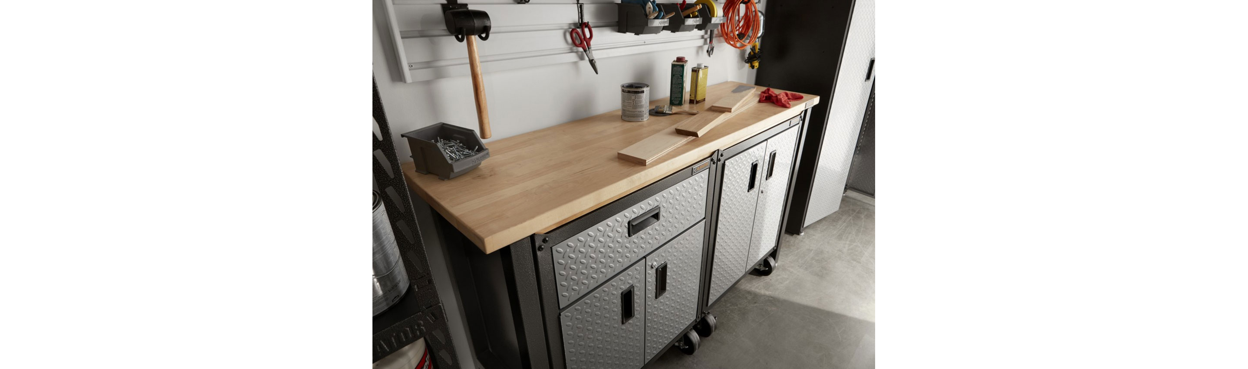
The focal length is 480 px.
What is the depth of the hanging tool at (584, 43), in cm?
156.6
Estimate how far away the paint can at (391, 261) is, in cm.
98.4
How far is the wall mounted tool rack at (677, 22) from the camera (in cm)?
165.6
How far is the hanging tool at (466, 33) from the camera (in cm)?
123.5
